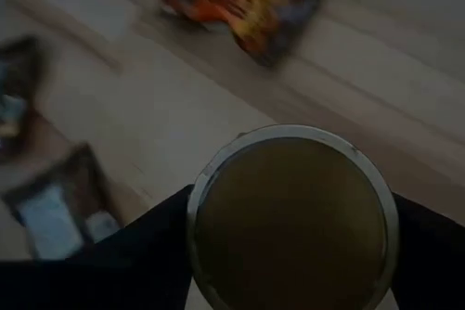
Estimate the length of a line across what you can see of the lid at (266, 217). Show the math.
True span ≈ 5.7 cm
Edges: (187, 217), (397, 217)
Span in the image = 397 - 187 = 210 px
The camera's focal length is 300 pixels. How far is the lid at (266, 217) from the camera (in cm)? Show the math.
Depth = focal length × true span / span in the image = 300 × 5.7 / 210 = 8.1 cm
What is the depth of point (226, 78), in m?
0.241
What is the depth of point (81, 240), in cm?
22.9
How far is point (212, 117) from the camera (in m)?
0.237
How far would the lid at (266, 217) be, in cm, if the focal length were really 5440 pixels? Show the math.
Depth = focal length × true span / span in the image = 5440 × 5.7 / 210 = 147.7 cm
